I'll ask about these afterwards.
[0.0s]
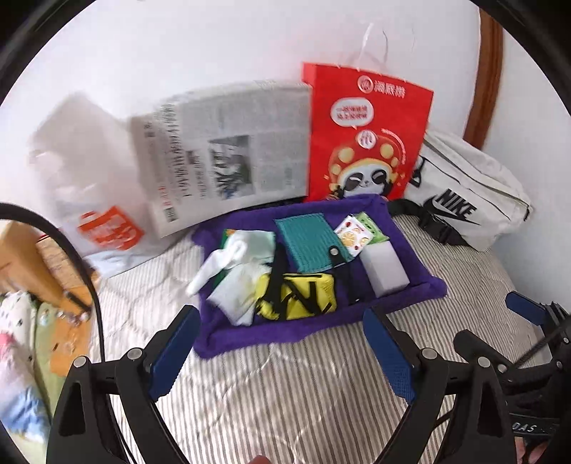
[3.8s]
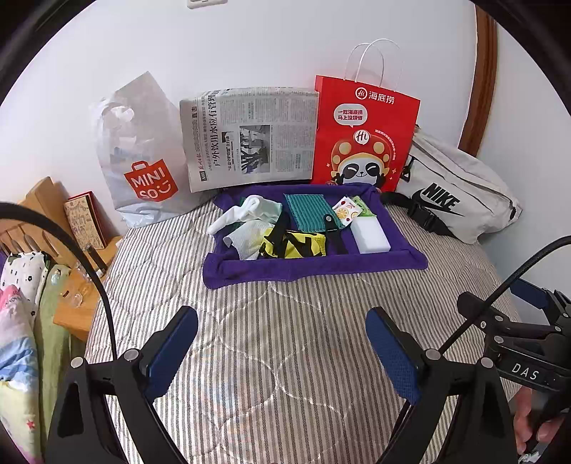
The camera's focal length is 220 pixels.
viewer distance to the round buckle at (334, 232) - 0.395 meters
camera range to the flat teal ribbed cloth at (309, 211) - 0.419 meters
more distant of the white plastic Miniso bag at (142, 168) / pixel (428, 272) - pixel (428, 272)
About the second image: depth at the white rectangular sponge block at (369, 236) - 0.365 meters
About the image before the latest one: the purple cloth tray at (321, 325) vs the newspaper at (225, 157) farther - the newspaper
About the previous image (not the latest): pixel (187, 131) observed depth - 0.260 meters
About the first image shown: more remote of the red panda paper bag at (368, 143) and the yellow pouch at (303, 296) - the red panda paper bag
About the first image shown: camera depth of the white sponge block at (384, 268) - 0.297 meters
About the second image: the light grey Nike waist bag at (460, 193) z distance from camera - 0.371 meters
